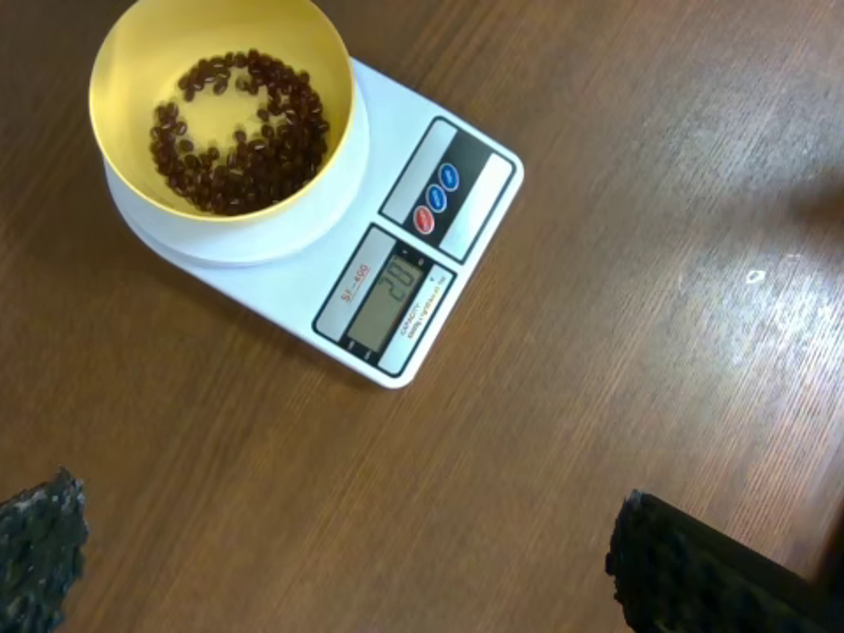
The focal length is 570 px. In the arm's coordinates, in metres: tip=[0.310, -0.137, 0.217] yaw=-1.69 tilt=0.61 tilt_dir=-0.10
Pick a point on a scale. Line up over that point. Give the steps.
Scale: at (408, 264)
Where the gripper would land: (360, 438)
Error right in the image ≈ 0.025 m
Error up in the image ≈ 0.096 m
Image right, in the arm's axes = (cos(yaw), sin(yaw)) = (cos(-1.69), sin(-1.69)) = (-0.119, -0.993)
Image up, in the arm's axes = (-sin(yaw), cos(yaw)) = (0.993, -0.119)
Move = error right * image right + error up * image up = 0.025 * (-0.119, -0.993) + 0.096 * (0.993, -0.119) = (0.092, -0.036) m
Goal = tip + move = (0.310, -0.137) + (0.092, -0.036) = (0.402, -0.173) m
Length of the move = sqrt(0.092^2 + (-0.036)^2) = 0.099 m
Lined up before the move (within 0.02 m)? 0.099 >= 0.02, so no
